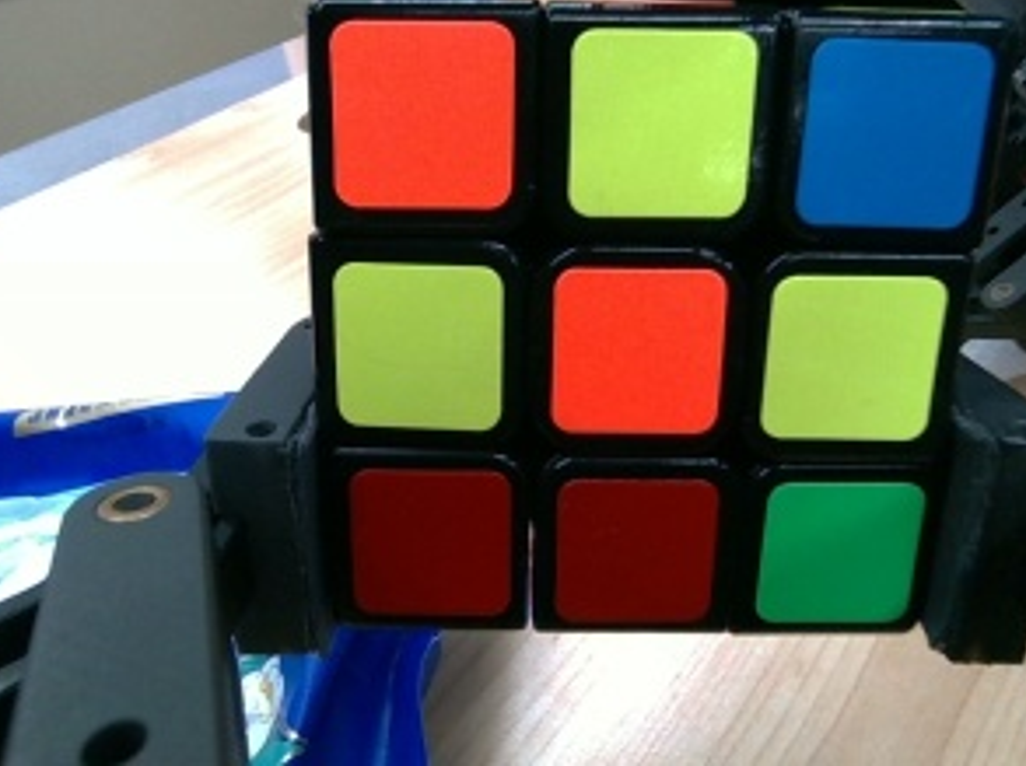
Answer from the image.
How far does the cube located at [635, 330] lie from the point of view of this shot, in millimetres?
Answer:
72 millimetres or so.
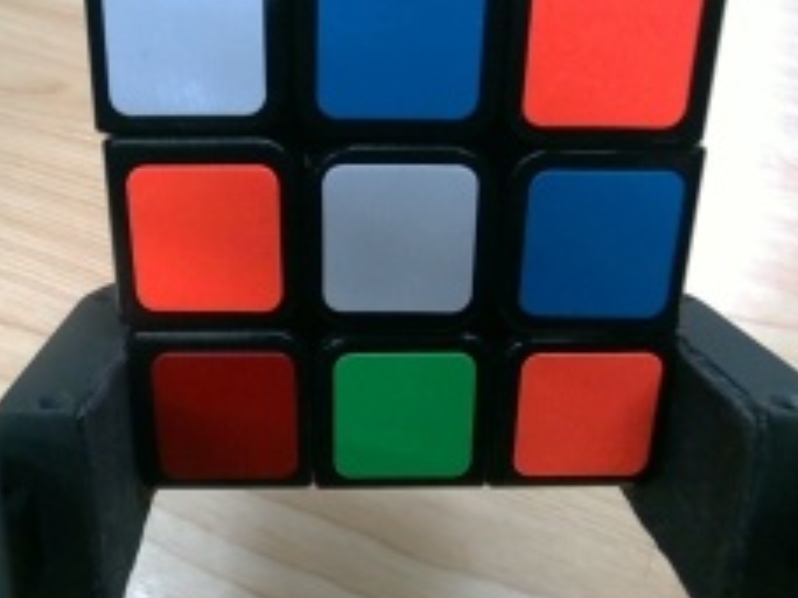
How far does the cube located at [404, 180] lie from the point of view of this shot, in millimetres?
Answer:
74 millimetres or so.
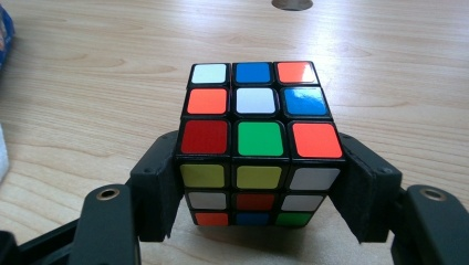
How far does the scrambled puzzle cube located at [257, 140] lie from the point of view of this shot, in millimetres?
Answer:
74 millimetres or so.
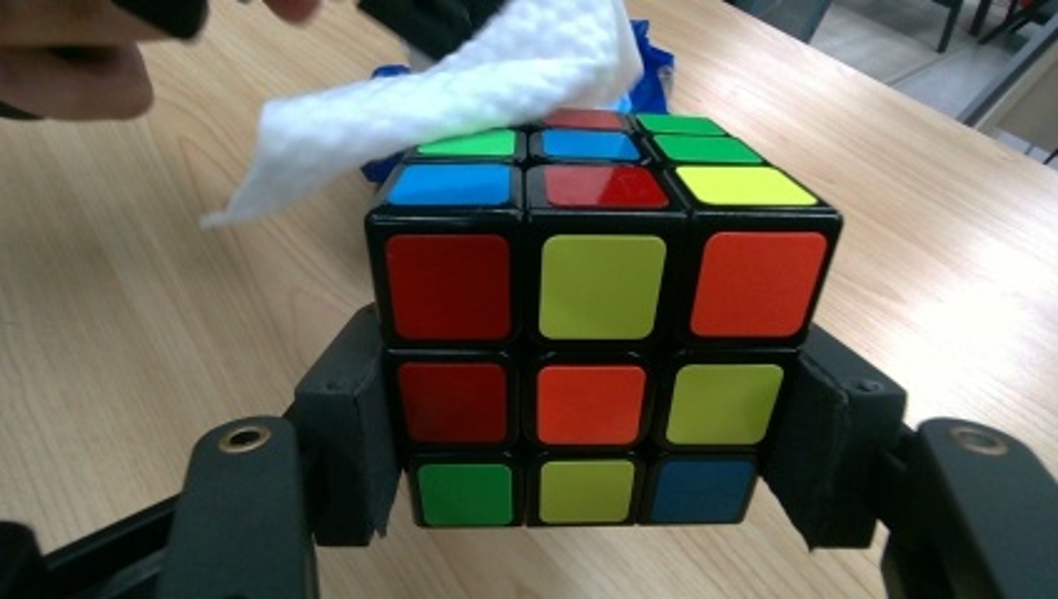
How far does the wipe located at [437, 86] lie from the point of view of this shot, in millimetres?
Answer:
111 millimetres or so.
